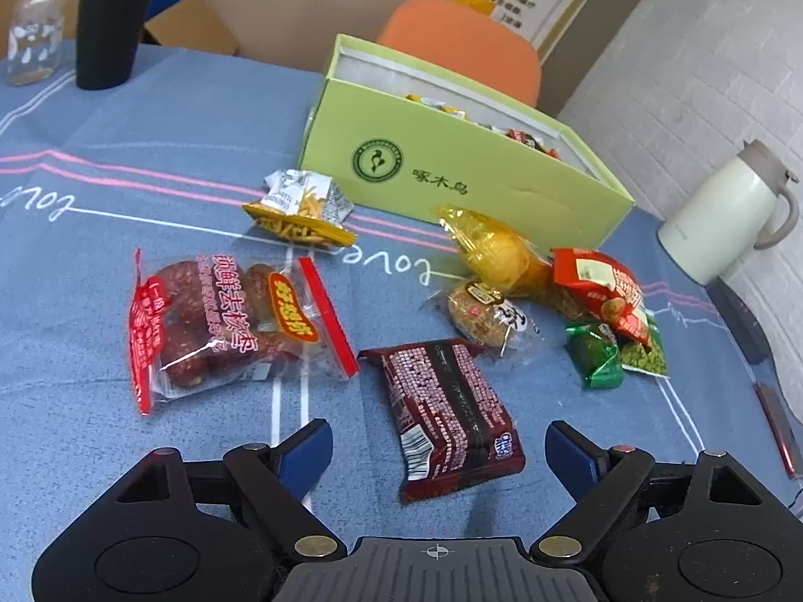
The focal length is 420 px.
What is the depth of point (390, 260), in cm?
27.7
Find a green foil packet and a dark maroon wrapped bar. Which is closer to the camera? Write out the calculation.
Green foil packet: at (595, 356), depth ~ 28.1 cm
Dark maroon wrapped bar: at (445, 409), depth ~ 18.9 cm
Compare the depths: 18.9 < 28.1
Closer: dark maroon wrapped bar
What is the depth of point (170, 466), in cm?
7.5
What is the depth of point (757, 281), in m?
0.57
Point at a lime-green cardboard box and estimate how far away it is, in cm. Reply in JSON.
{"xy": [462, 170], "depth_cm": 29.2}
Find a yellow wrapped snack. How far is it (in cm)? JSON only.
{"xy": [495, 247], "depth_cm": 25.7}
